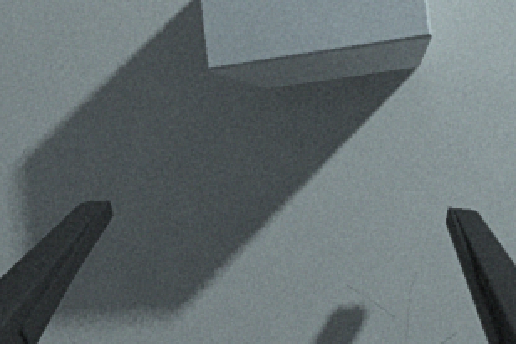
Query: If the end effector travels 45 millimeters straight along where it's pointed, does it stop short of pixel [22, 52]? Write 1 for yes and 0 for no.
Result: 1
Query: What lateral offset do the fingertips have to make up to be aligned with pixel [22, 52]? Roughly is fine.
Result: Left 92 millimeters
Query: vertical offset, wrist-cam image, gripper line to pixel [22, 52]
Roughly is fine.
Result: Up 19 millimeters
